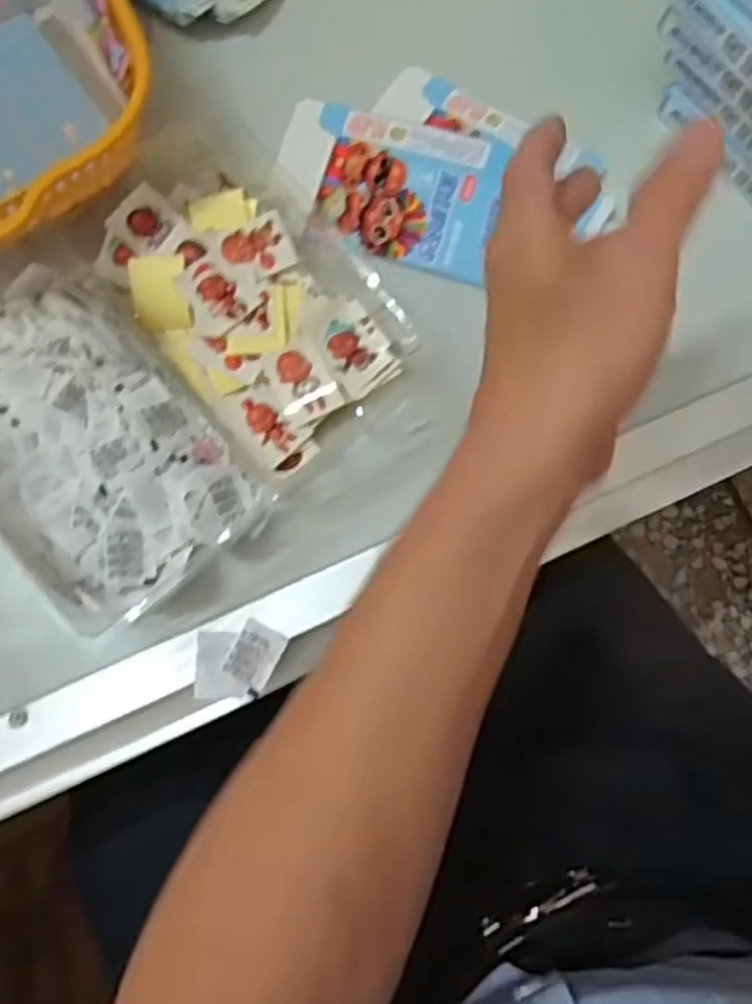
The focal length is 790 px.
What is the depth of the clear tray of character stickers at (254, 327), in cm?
41.4
